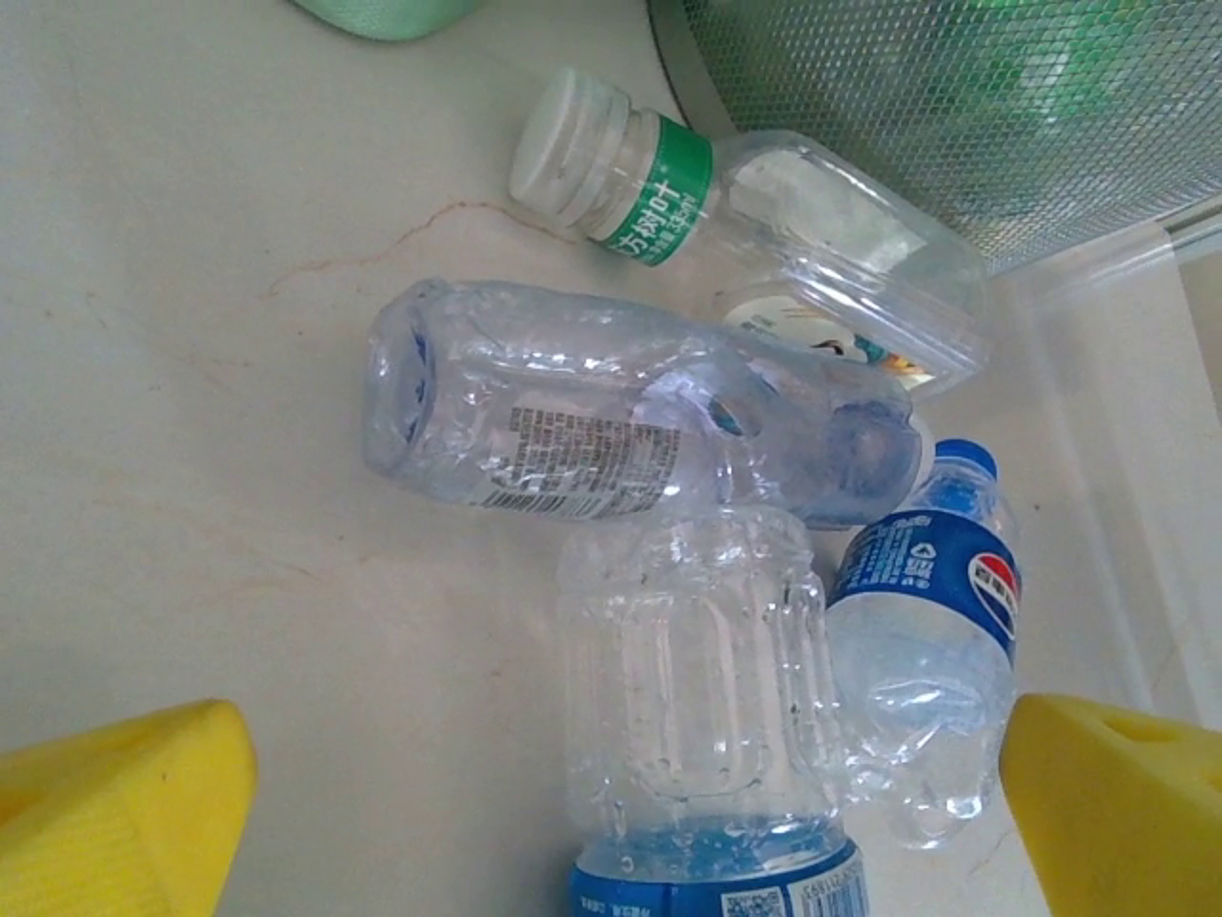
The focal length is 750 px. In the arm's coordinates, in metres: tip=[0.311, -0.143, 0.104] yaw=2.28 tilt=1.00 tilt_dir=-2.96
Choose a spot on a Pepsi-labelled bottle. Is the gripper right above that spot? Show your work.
Pepsi-labelled bottle: pixel (936, 631)
Going straight down, the gripper lands at: (367, 741)
Error right in the image: about 0.135 m
Error up in the image: about 0.028 m
Image right, in the arm's axes = (cos(yaw), sin(yaw)) = (cos(2.28), sin(2.28)) = (-0.651, 0.759)
Image up, in the arm's axes = (-sin(yaw), cos(yaw)) = (-0.759, -0.651)
Move = error right * image right + error up * image up = 0.135 * (-0.651, 0.759) + 0.028 * (-0.759, -0.651) = (-0.109, 0.084) m
New position = tip + move = (0.311, -0.143) + (-0.109, 0.084) = (0.202, -0.059) m
Distance to move = sqrt((-0.109)^2 + 0.084^2) = 0.138 m
Lined up (within 0.02 m)? 0.138 >= 0.02, so no
